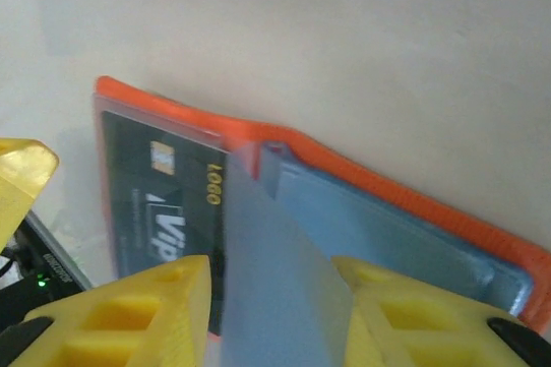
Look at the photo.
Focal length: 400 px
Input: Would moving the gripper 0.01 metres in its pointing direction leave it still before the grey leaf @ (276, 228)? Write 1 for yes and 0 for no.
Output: 1
